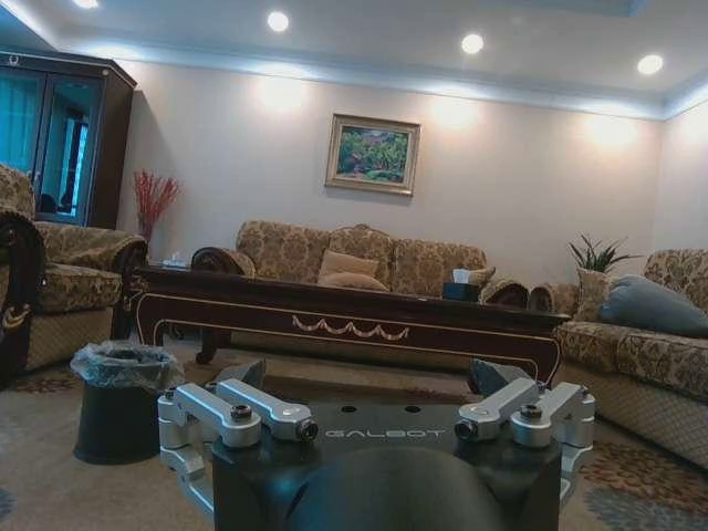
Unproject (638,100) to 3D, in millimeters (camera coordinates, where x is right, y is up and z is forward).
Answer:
(2696, 1562, 3988)

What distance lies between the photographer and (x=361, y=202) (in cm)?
393.9

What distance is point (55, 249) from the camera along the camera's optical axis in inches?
92.26

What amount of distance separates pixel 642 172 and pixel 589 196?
560mm

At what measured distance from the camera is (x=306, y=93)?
13.045 ft

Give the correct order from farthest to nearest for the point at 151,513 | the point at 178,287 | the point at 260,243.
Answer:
the point at 260,243 → the point at 178,287 → the point at 151,513

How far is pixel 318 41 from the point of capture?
3.756m

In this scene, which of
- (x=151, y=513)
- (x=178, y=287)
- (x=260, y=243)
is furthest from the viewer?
(x=260, y=243)

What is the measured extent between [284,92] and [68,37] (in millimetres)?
2060

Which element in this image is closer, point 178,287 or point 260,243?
point 178,287

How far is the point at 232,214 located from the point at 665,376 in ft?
10.930

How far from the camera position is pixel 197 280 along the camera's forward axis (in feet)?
5.554

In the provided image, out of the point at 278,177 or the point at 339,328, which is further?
the point at 278,177

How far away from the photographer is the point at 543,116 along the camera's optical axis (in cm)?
398.6

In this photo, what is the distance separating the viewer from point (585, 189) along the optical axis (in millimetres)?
3959

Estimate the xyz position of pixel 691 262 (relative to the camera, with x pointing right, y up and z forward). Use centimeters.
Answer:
(194.1, 2.9, 242.6)

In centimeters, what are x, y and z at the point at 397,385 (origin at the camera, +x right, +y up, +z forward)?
(27.7, -66.9, 246.1)

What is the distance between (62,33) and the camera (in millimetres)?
3944

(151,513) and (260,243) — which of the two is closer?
(151,513)

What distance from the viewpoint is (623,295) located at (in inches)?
87.77

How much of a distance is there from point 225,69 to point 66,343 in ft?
9.724

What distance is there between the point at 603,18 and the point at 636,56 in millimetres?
650

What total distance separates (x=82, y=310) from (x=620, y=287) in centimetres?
272.4
